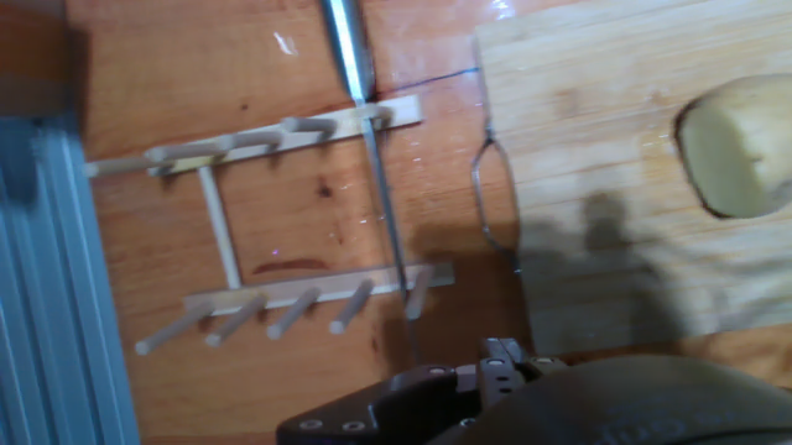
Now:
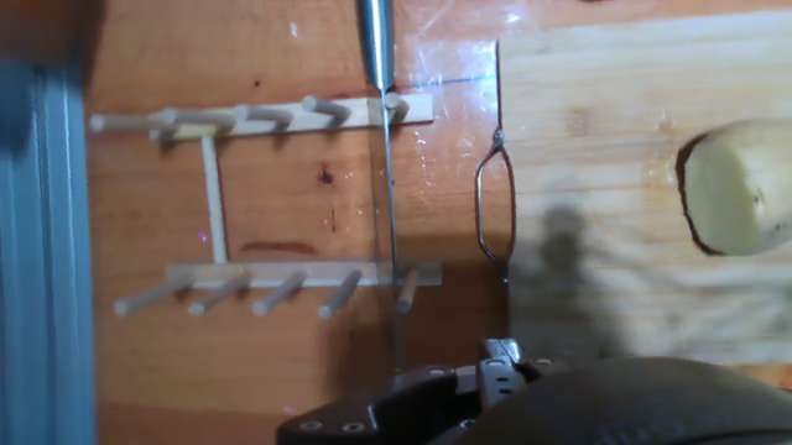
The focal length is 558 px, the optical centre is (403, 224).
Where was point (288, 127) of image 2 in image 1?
[280, 147]
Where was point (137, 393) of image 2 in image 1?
[174, 422]
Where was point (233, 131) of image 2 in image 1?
[227, 158]
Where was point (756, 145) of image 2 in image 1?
[750, 104]
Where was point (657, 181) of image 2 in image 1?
[656, 152]
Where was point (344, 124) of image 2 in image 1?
[334, 136]
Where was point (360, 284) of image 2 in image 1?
[374, 293]
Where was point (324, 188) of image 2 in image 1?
[325, 202]
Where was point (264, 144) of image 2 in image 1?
[260, 165]
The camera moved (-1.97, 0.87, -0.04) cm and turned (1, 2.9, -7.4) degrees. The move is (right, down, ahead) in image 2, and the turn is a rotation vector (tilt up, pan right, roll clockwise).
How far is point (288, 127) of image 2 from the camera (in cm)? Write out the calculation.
In image 1: (280, 147)
Lens distortion: small
Without the rotation = (280, 147) rotated by (-1, -2.9, 7.4) degrees = (261, 139)
Parallax in x = 261 - 288 = -27 px
Pixels from centre = 261 - 403 = -142 px
Depth = (focal length × move right - pixels from centre × move ahead) / parallax = (558 × (-1.97) - (-142) × (-0.04)) / (-27) = (-1099.26 - 5.68) / (-27) = -1104.94 / (-27) = 40.9 cm
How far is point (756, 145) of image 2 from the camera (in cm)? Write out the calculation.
In image 1: (750, 104)
Lens distortion: small
Without the rotation = (750, 104) rotated by (-1, -2.9, 7.4) degrees = (723, 160)
Parallax in x = 723 - 756 = -33 px
Pixels from centre = 723 - 403 = 320 px
Depth = (focal length × move right - pixels from centre × move ahead) / parallax = (558 × (-1.97) - 320 × (-0.04)) / (-33) = (-1099.26 - (-12.8)) / (-33) = -1086.46 / (-33) = 32.9 cm
